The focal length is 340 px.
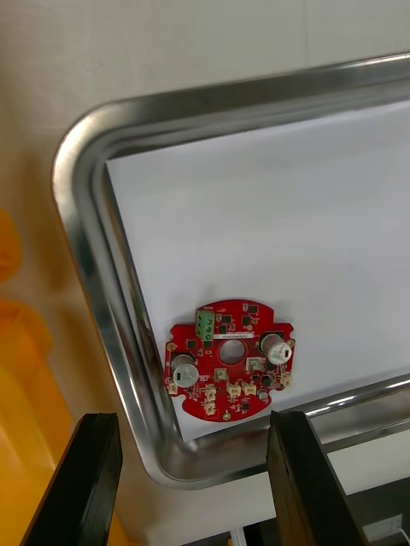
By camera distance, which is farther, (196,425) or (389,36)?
(196,425)

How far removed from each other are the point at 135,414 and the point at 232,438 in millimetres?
92

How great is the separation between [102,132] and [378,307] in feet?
0.723

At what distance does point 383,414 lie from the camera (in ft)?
0.847

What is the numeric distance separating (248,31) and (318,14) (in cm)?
3.9

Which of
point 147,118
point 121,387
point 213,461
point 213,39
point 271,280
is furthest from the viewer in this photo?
point 213,461

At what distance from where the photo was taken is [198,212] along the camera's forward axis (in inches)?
7.81

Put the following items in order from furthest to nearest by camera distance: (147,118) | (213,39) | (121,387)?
(121,387) > (213,39) > (147,118)

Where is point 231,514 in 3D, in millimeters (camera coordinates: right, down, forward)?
(32, 232, 307)

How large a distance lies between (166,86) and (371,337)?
0.226 meters

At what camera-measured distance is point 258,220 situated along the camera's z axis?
0.207 meters

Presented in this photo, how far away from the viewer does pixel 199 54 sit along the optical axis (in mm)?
172

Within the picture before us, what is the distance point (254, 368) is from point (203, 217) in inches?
4.43

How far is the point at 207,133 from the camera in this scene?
0.182m

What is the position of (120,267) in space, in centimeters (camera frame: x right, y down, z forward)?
(-4.4, 0.2, 19.1)

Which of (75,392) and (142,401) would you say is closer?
(142,401)

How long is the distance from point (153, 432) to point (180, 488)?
5.3 centimetres

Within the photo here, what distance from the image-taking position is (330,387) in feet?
0.875

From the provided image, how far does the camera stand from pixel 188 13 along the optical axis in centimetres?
16.5

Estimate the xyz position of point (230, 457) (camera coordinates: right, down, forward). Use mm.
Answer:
(25, 143, 247)

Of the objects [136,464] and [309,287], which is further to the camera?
[136,464]

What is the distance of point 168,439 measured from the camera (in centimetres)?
24.0

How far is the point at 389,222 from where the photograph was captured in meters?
0.222
